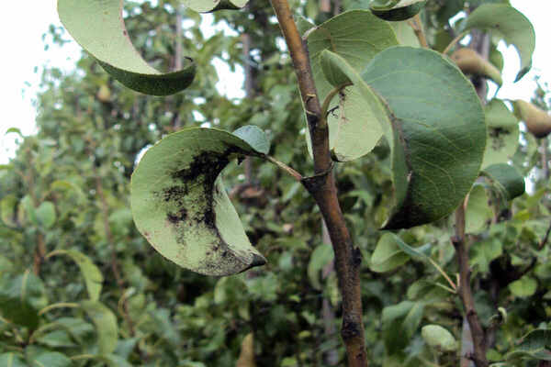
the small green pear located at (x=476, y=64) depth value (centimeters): 54.2
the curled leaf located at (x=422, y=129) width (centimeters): 3.6
